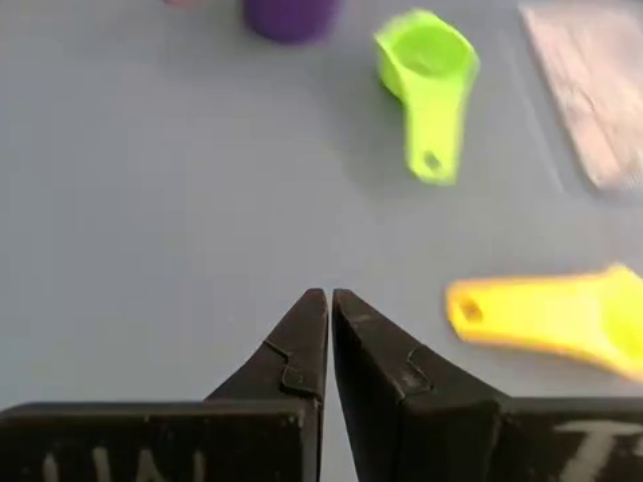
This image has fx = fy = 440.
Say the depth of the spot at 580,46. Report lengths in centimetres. 38.7 centimetres
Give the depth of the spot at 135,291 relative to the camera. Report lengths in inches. 9.7 inches
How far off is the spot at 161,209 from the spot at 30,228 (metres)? 0.076 metres
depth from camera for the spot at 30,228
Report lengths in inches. 9.7 inches
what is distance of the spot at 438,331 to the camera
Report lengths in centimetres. 26.1 centimetres
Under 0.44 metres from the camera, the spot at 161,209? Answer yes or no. yes
